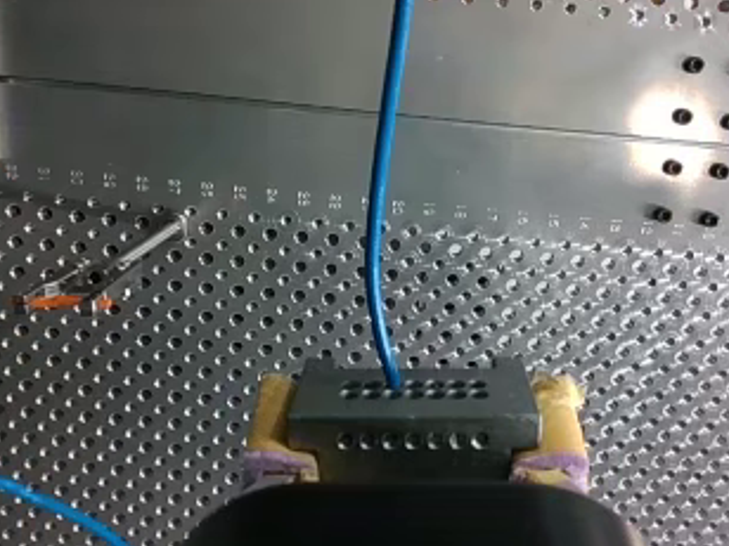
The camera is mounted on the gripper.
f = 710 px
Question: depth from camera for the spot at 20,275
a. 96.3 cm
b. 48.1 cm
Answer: b. 48.1 cm

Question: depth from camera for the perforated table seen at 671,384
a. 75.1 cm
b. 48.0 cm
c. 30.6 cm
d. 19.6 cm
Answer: b. 48.0 cm

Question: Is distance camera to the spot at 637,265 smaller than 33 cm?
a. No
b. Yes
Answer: a. No

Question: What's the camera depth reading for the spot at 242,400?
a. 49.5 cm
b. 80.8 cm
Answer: a. 49.5 cm

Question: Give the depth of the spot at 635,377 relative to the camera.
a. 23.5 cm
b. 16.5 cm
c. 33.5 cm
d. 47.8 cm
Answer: d. 47.8 cm

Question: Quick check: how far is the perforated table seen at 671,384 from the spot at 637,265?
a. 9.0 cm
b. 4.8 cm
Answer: a. 9.0 cm

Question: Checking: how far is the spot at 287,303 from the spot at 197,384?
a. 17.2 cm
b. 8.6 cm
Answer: b. 8.6 cm

